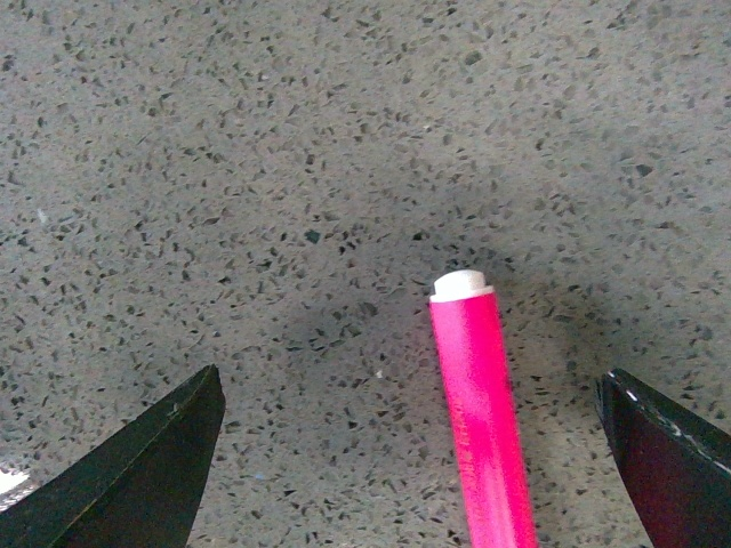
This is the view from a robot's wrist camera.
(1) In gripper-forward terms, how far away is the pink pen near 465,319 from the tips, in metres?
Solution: 0.006 m.
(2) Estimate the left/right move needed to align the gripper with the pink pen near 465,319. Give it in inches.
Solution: Right 0.5 in.
